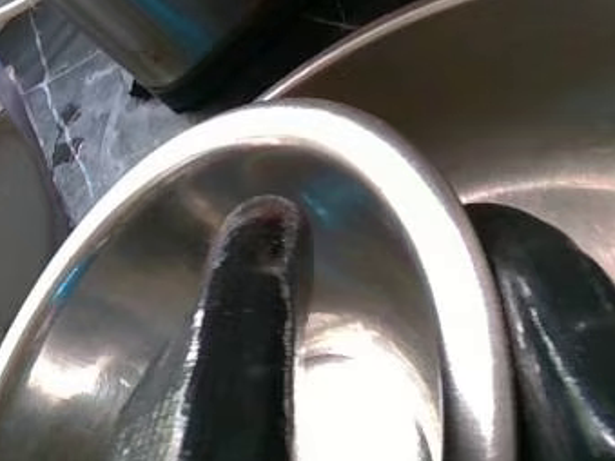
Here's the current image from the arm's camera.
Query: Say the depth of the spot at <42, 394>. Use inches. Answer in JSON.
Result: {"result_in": 5.7}
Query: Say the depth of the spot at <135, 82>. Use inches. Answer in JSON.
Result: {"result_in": 10.6}
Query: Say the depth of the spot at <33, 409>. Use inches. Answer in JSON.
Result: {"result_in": 5.7}
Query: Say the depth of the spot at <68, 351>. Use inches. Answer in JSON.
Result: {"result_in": 5.8}
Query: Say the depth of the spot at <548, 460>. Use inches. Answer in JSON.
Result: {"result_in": 2.5}
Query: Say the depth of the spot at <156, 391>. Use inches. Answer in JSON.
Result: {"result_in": 2.6}
